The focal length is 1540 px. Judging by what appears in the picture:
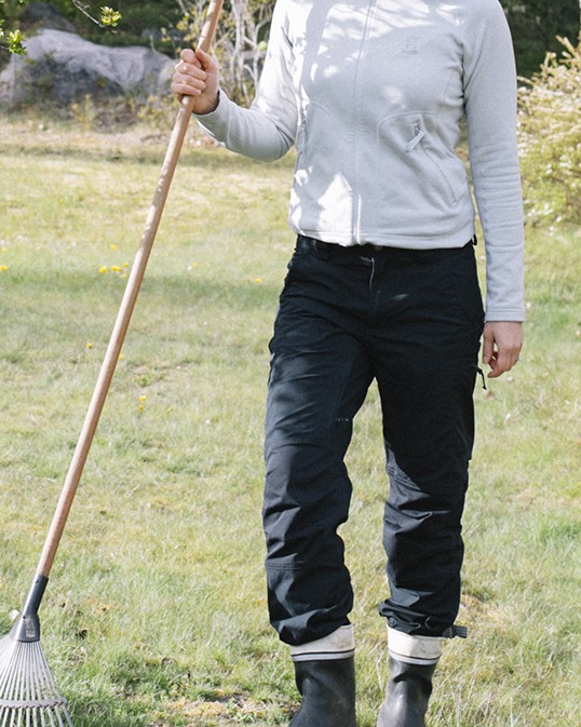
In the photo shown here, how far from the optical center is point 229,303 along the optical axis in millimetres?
9345

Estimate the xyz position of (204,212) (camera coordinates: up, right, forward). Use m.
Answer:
(1.24, -0.70, 12.61)

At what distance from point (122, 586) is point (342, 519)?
1.37m

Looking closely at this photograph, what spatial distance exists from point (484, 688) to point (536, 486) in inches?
87.3

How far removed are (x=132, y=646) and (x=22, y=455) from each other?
6.99 feet

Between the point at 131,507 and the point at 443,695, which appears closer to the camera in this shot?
the point at 443,695

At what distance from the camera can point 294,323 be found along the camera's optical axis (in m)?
3.44

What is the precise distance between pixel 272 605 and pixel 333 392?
0.50 meters

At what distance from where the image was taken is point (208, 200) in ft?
42.9

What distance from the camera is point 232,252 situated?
11051mm

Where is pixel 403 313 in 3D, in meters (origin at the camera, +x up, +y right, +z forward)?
(0.11, 0.24, 3.35)

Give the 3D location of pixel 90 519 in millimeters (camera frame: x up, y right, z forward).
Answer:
(-531, -688, 5319)

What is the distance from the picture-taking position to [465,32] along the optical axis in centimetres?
335

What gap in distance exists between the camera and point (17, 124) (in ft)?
54.4

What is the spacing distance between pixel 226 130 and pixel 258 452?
10.2 ft

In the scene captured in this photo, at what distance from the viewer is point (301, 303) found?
3.44 metres

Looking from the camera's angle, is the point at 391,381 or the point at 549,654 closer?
the point at 391,381

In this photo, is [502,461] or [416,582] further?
[502,461]

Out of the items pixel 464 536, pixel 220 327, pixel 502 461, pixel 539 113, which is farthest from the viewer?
pixel 539 113

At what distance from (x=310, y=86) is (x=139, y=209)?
905 cm

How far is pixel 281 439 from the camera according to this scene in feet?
11.1

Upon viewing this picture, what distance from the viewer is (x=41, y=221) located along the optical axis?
11.6 metres

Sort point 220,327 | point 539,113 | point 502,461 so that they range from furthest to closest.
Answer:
1. point 539,113
2. point 220,327
3. point 502,461
